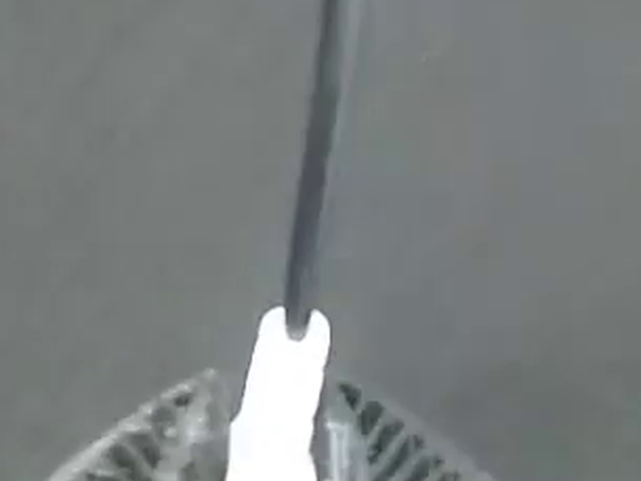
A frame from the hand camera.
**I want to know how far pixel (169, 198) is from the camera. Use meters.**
0.205 metres.

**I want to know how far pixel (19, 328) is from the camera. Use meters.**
0.197 metres.

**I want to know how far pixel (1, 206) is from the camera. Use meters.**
0.198 metres.

